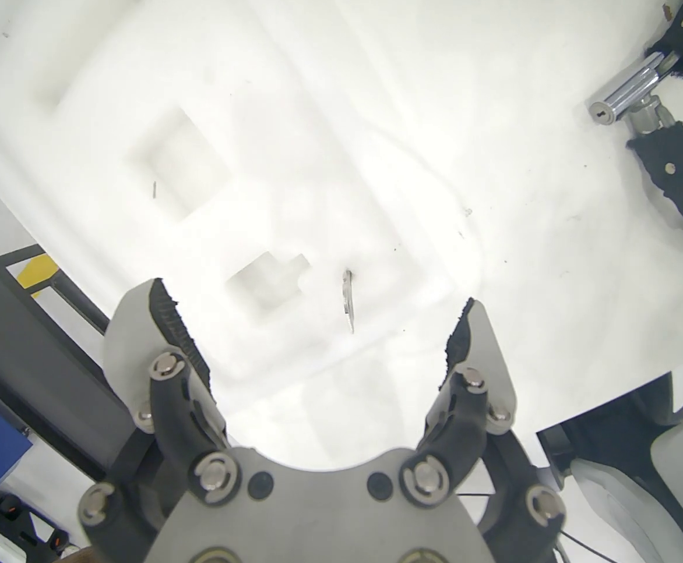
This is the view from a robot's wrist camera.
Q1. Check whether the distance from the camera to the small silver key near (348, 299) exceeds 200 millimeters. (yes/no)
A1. no

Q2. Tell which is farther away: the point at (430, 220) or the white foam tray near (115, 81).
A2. the point at (430, 220)

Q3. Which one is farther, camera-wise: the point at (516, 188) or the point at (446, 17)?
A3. the point at (516, 188)

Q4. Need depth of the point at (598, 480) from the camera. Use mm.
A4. approximately 454 millimeters

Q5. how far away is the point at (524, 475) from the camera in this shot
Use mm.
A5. approximately 72 millimeters

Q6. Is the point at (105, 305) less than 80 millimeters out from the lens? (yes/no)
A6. no

